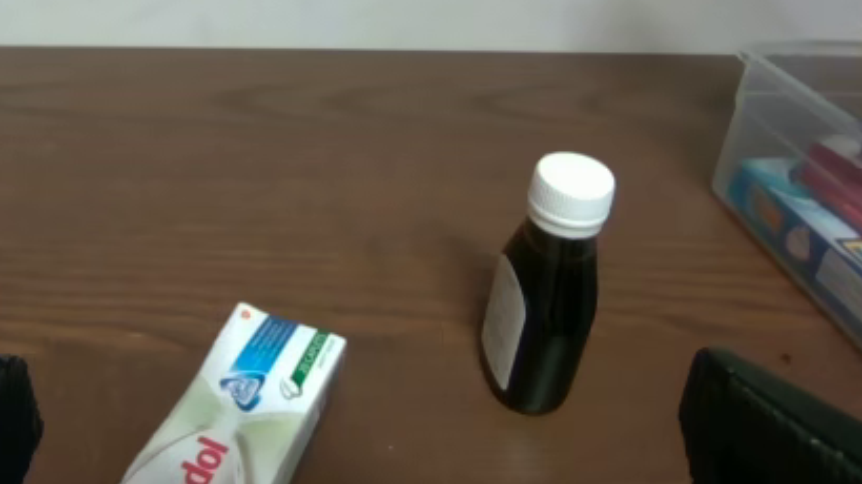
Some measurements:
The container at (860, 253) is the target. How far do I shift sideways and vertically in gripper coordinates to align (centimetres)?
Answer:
right: 25.4 and down: 12.2
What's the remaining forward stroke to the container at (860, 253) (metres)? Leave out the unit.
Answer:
0.205
